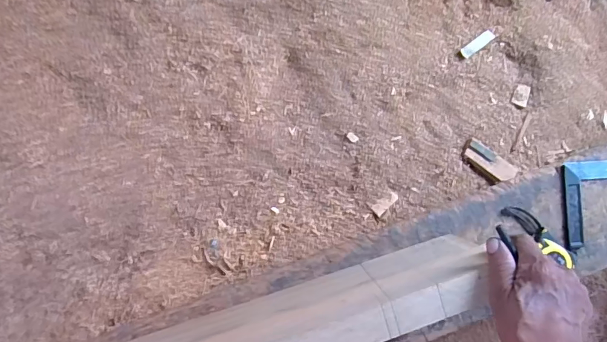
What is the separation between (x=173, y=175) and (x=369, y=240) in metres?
0.35

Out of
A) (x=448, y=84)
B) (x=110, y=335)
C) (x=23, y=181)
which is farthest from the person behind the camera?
(x=448, y=84)

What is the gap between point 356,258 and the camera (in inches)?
24.85

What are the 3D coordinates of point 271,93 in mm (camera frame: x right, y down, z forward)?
(-52, -133, 801)

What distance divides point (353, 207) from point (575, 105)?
0.62 m

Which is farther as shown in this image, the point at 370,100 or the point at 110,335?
the point at 370,100

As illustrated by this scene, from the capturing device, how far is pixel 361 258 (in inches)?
24.87

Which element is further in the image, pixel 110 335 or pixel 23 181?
pixel 23 181

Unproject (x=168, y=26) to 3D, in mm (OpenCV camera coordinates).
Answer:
(-212, -233, 781)

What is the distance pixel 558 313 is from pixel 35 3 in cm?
83.9

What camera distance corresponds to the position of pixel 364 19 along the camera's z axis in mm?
807

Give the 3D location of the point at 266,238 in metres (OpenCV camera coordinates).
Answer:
(-0.059, 0.114, 0.761)

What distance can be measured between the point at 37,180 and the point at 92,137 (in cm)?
10.2

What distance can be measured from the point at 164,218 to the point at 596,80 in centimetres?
105.4

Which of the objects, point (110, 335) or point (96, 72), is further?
point (96, 72)

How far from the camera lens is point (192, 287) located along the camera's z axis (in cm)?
74.7

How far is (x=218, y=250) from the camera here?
2.466 ft

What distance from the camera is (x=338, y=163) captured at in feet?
2.61

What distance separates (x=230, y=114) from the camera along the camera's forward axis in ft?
2.58

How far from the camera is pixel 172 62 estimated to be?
0.78 metres

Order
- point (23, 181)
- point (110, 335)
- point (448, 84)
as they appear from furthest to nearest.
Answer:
point (448, 84) > point (23, 181) > point (110, 335)

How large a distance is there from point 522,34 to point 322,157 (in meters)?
0.52

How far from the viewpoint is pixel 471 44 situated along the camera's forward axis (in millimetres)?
868
